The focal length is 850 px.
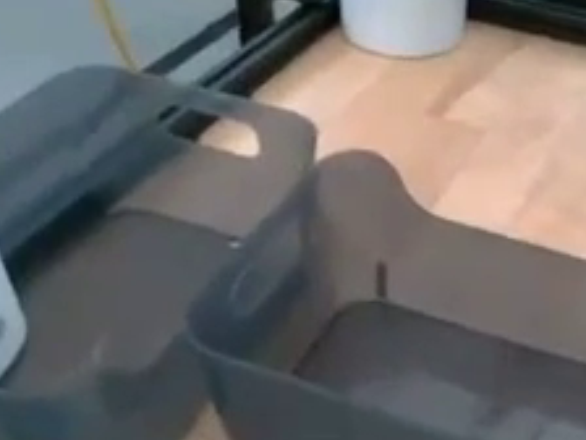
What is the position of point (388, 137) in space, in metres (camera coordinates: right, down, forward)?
(0.062, -0.052, 0.548)

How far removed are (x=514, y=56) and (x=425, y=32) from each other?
7.1 cm

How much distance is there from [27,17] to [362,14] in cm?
227.0

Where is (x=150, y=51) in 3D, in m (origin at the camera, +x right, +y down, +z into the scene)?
(-0.373, -0.458, 2.544)

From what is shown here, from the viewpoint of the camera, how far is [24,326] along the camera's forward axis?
0.422 m

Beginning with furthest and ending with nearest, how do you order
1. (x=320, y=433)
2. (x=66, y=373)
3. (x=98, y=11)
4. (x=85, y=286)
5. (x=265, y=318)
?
(x=98, y=11), (x=85, y=286), (x=66, y=373), (x=265, y=318), (x=320, y=433)

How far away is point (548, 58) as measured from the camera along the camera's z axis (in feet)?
2.060

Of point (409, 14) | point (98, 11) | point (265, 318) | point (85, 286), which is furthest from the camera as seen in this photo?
point (98, 11)

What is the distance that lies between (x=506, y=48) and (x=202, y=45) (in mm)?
1981

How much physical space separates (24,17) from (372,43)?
2273mm

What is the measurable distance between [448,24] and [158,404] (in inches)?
15.70

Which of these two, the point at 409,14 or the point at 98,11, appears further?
the point at 98,11

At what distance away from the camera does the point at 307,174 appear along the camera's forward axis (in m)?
0.376

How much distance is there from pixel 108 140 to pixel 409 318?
0.592ft

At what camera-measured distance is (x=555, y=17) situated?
649 mm

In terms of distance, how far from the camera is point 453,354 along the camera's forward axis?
389 mm

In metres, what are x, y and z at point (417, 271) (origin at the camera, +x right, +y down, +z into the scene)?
(0.060, 0.024, 0.403)

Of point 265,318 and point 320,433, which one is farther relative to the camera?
point 265,318

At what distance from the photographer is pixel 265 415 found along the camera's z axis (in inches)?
11.76

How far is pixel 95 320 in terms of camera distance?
16.70 inches

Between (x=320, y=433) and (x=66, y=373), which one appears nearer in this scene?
(x=320, y=433)

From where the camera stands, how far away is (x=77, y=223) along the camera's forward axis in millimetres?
471

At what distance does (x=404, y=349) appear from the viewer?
1.291 feet
